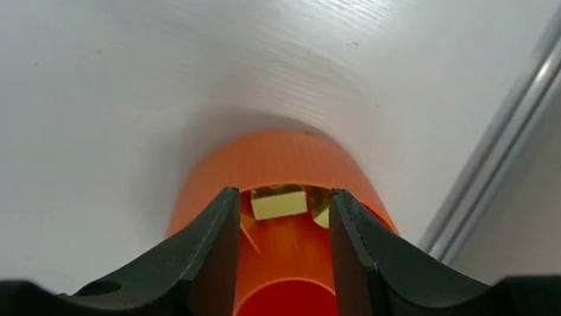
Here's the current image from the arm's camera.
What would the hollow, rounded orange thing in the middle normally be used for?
It is normally used for holding things inside it.

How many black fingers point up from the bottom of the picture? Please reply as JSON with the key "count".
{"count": 2}

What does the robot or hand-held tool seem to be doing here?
Reaching for an orange container

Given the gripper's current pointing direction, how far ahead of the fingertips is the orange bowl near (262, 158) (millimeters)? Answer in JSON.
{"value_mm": 82}

